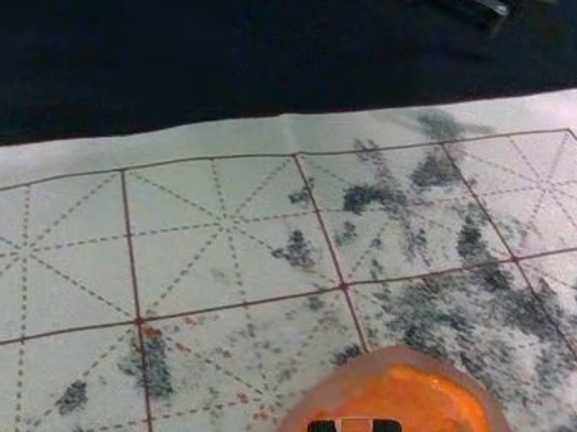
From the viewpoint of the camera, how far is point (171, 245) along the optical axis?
0.307m

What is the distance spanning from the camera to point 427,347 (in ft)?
0.904

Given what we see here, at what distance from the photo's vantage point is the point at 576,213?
0.347 meters

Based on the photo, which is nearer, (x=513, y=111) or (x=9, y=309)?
(x=9, y=309)

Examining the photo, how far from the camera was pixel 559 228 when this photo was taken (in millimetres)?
338

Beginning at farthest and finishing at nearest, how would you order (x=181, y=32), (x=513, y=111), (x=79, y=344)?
1. (x=181, y=32)
2. (x=513, y=111)
3. (x=79, y=344)

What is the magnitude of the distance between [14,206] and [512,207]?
0.276 meters

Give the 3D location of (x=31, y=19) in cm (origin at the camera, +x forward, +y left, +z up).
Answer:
(44.5, 18.3, 14.0)

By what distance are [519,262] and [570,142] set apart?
4.94 inches

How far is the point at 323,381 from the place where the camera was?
24.5cm

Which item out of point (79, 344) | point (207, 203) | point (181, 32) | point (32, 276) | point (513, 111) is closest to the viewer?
point (79, 344)

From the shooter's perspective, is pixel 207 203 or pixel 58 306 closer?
pixel 58 306

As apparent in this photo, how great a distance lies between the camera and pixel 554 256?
0.322 m

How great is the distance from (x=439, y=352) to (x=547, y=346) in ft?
0.181

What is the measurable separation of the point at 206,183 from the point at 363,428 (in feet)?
0.696

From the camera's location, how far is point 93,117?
37.4 centimetres

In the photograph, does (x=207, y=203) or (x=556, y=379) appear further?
(x=207, y=203)

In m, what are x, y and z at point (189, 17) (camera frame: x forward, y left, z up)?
(0.461, 0.073, 0.148)

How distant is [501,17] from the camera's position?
0.936 feet

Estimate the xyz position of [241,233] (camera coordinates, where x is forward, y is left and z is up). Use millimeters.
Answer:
(316, 24, -10)

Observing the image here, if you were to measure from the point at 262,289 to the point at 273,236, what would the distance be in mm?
35

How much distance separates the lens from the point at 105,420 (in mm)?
242

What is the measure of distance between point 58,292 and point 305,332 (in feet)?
0.382
